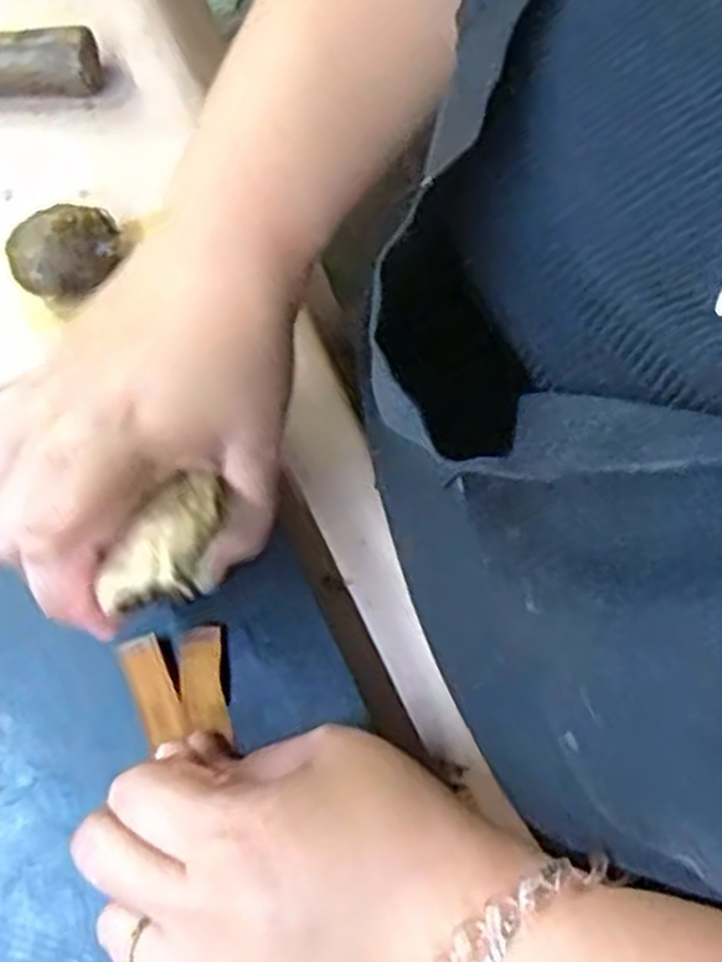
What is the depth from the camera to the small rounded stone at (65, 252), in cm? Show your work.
Edges: (4, 249), (127, 249)
Real span across the view ≈ 5.5 cm
Span in the image = 127 - 4 = 123 px
Focal length ≈ 920 px
Distance from the camera = focal length · real span / span in the image = 920 · 5.5 / 123 = 41.1 cm
